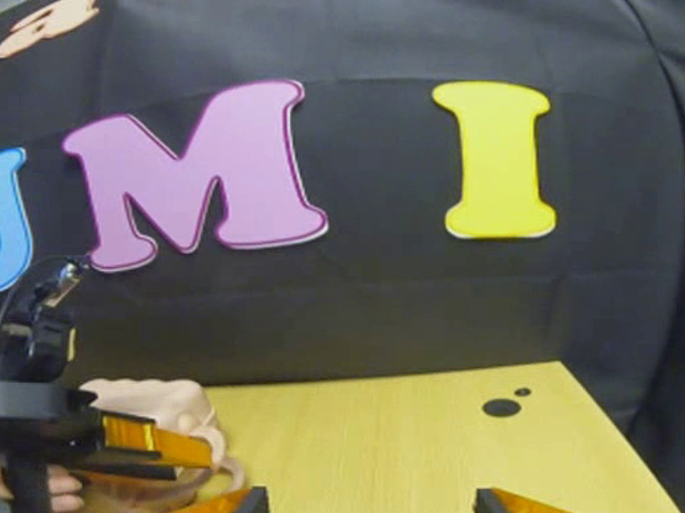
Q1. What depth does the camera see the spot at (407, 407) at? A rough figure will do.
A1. Approximately 55 cm

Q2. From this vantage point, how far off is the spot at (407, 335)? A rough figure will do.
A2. Approximately 61 cm

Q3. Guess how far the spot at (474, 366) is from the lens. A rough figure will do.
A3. Approximately 63 cm

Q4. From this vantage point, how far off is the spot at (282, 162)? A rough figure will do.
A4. Approximately 52 cm

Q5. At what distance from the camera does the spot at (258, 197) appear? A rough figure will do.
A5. Approximately 53 cm

